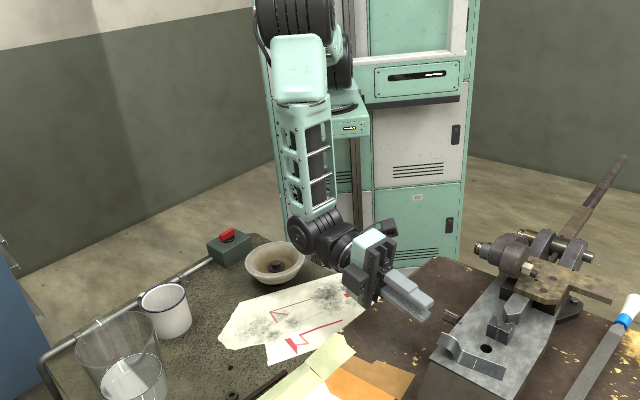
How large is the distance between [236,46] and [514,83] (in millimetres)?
1883

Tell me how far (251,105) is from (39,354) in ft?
6.89

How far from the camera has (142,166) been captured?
9.130ft

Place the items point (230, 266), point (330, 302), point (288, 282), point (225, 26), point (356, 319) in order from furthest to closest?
point (225, 26), point (230, 266), point (288, 282), point (330, 302), point (356, 319)

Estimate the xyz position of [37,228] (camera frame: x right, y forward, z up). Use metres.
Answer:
(-1.551, 2.432, -0.157)

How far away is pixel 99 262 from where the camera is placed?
2513mm

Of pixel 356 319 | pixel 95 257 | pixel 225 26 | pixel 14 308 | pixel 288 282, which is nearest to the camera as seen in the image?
pixel 356 319

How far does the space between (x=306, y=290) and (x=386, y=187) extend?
46.9 cm

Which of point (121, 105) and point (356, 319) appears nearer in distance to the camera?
point (356, 319)

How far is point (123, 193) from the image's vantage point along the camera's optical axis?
274.0 centimetres

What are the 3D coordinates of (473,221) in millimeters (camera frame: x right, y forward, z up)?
(890, 2568, -125)

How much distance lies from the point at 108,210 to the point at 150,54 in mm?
972

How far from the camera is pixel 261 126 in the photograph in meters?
3.41

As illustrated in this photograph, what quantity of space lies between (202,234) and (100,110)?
2.979 ft

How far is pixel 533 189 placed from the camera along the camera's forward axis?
2836mm

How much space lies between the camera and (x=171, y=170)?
2.94 m

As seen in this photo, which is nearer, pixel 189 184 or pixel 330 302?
pixel 330 302

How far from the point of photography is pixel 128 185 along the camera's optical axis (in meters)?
2.75

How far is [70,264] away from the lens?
99.16 inches

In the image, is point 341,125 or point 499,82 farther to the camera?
point 499,82

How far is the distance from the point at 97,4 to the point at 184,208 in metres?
1.30

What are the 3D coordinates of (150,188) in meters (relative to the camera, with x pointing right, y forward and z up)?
(-1.097, 2.865, 0.074)

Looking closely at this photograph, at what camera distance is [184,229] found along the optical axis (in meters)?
2.75
